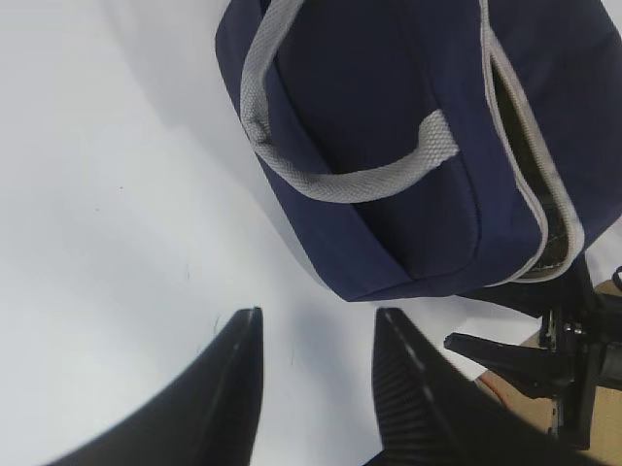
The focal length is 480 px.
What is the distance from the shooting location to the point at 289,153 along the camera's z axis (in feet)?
0.907

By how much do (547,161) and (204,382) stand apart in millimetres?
229

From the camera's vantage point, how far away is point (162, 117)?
379 mm

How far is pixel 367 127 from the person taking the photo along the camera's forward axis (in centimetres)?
24.6

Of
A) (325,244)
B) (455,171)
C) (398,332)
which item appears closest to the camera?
(398,332)

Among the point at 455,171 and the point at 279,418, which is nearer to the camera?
the point at 455,171

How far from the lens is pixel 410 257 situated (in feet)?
0.873

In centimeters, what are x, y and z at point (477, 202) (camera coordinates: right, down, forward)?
(7.4, -0.7, 21.4)

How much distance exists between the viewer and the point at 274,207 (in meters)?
0.395

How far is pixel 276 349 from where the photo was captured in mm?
384

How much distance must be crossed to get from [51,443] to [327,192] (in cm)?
27.7

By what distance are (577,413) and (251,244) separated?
24.6 cm

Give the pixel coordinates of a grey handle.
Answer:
(340, 179)

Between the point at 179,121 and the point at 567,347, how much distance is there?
314 millimetres

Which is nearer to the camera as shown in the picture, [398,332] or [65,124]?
[398,332]

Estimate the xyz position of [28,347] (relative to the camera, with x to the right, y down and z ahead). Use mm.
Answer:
(-204, 94, 348)

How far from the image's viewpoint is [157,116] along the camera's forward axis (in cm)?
37.8

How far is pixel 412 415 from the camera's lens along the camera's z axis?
0.084 metres
